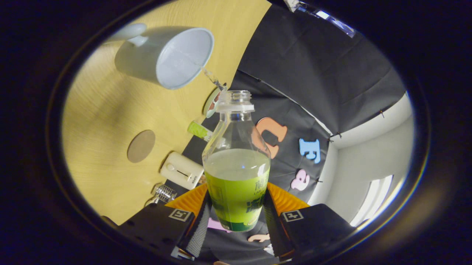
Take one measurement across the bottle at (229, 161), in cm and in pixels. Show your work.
True span ≈ 6.2 cm
Edges: (203, 167), (270, 154)
Span in pixels = √((270 - 203)² + (167 - 154)²) = 68 px
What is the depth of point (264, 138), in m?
0.921
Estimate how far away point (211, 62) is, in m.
0.363
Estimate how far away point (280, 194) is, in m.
0.106
